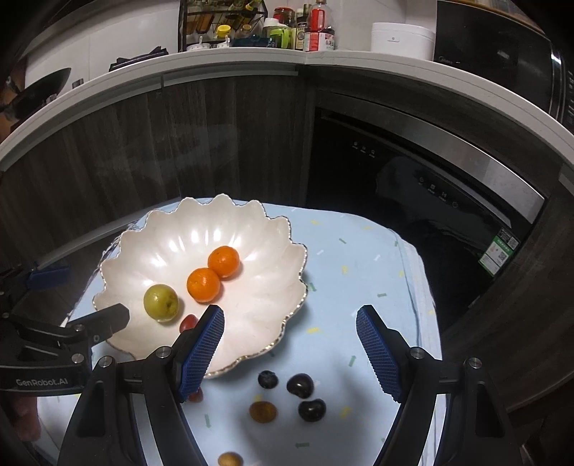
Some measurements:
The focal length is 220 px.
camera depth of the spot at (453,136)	0.26 m.
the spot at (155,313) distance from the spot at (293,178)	0.62 m.
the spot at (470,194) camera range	0.27 m.
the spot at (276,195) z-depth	0.73 m.
